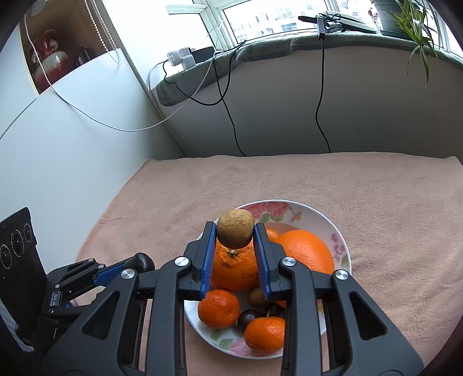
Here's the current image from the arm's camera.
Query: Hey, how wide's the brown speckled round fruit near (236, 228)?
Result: About 25 millimeters across.
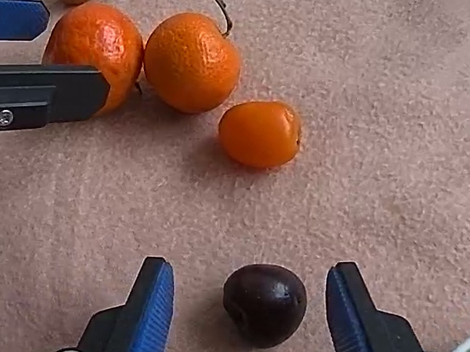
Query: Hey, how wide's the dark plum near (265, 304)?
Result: About 23 millimeters across.
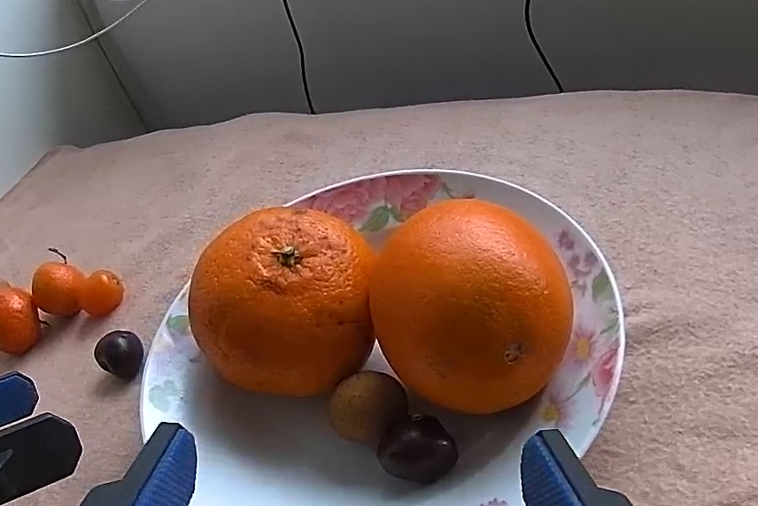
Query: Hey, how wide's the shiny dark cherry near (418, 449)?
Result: About 22 millimeters across.
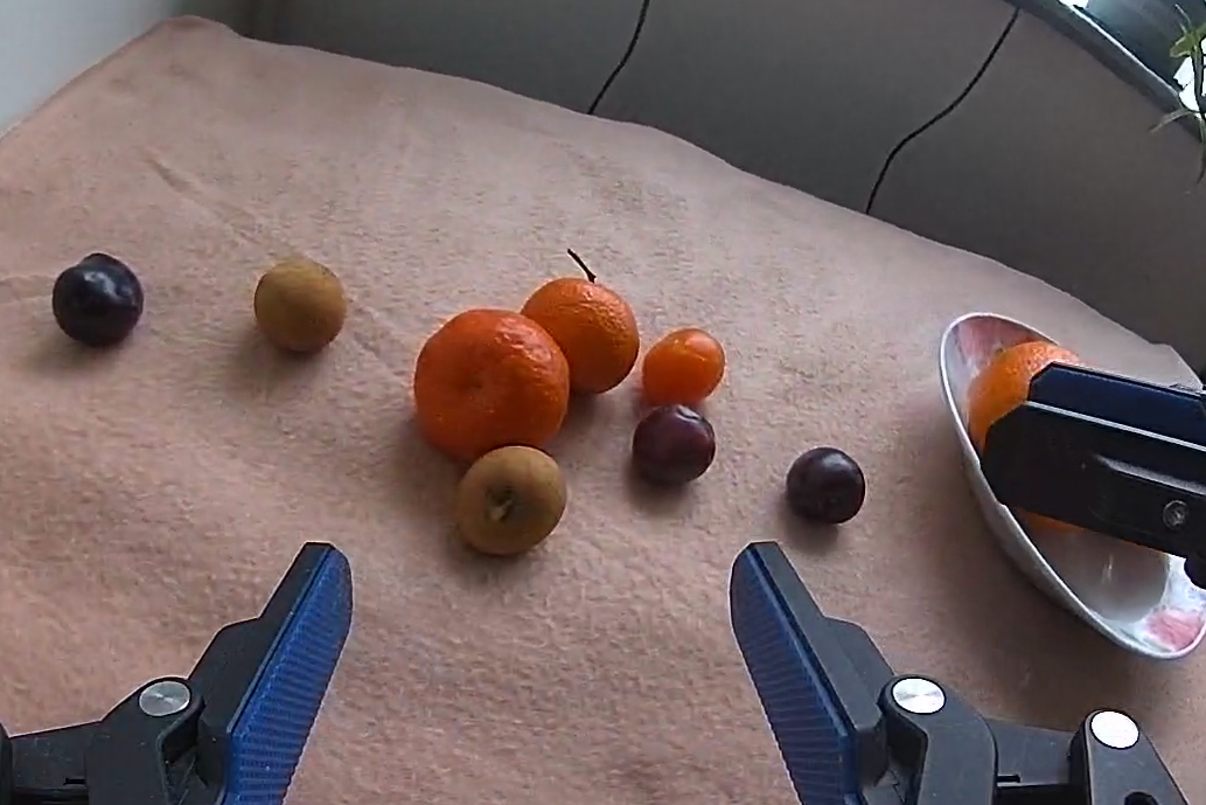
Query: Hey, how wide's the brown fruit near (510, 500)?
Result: About 27 millimeters across.
